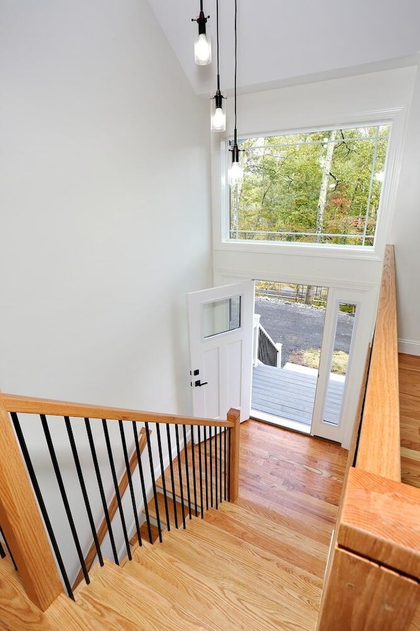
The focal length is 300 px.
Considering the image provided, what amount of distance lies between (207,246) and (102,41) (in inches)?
79.9

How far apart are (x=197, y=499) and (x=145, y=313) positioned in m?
1.95

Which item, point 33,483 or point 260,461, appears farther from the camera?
point 260,461

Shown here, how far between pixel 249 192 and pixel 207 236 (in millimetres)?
688

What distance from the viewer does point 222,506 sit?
2531mm

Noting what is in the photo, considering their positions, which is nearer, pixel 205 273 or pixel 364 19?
pixel 364 19

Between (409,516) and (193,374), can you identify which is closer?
(409,516)

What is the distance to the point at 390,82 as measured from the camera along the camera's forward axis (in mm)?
2535

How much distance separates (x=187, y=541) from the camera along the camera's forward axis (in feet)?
6.40

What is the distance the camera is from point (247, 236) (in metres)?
3.67

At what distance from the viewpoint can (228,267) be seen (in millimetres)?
3771

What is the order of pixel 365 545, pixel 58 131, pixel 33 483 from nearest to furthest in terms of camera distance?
1. pixel 365 545
2. pixel 33 483
3. pixel 58 131

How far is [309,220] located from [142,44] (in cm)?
215

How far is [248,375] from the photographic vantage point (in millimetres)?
4133

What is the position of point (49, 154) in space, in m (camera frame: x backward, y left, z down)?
(-1.78, 0.94, -0.94)

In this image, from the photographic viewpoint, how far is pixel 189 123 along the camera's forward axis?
118 inches

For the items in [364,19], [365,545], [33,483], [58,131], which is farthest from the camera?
[364,19]

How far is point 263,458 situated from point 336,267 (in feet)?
7.87

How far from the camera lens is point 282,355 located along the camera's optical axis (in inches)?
252

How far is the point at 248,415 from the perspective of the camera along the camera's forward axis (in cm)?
432

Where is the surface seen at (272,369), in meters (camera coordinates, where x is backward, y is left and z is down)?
(-5.94, -1.22, 1.06)

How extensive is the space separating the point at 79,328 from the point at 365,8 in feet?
9.87

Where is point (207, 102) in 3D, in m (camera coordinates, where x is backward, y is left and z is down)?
(-3.19, 0.03, -2.23)
